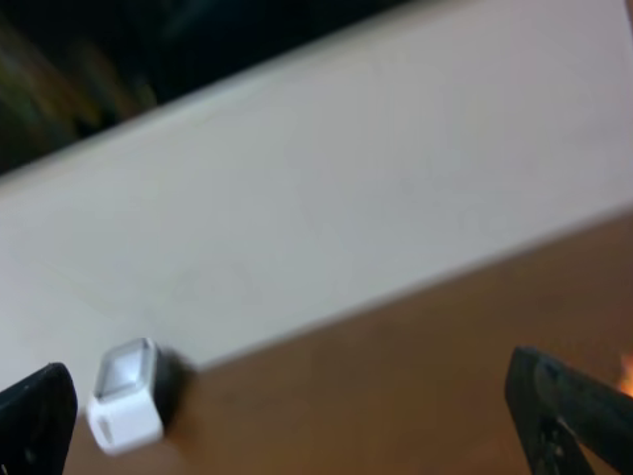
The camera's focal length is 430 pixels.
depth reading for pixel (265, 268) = 623 millimeters
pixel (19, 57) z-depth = 559 millimeters
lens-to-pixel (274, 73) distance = 567 millimeters
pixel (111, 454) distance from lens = 513 millimeters
